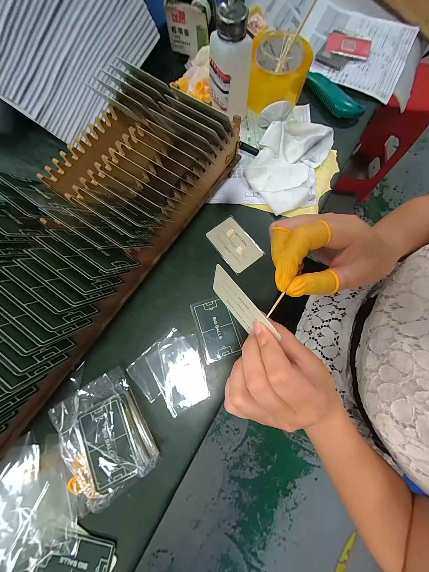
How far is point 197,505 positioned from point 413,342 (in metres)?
1.150

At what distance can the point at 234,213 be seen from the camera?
323 mm

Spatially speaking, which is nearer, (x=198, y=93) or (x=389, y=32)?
(x=198, y=93)

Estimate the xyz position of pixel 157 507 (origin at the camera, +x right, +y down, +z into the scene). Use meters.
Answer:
(-0.069, 0.267, 0.232)

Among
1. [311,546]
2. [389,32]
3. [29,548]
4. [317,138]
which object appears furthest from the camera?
[311,546]

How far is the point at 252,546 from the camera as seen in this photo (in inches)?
31.83

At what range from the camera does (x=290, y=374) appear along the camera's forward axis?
0.425 feet

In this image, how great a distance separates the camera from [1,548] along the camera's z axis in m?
0.214

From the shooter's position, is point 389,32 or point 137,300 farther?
point 389,32

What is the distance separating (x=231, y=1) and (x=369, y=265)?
0.365 m

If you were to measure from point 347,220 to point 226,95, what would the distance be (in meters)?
0.302

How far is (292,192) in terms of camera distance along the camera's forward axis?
1.045 feet

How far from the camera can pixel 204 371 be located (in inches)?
10.52

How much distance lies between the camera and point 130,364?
0.269 metres

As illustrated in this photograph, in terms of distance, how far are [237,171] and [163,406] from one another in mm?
385

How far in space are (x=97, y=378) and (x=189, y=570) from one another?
1.206 meters

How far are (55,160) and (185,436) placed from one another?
398mm

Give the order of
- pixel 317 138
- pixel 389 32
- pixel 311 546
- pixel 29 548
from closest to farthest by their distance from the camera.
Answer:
pixel 29 548, pixel 317 138, pixel 389 32, pixel 311 546

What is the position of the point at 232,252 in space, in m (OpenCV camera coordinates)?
(0.029, -0.053, 0.306)

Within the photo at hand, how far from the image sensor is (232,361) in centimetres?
27.1

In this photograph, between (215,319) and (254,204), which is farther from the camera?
(254,204)

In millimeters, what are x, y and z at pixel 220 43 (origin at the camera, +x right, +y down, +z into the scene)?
(7, -324, 257)

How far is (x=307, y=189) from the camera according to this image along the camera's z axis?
1.044 ft
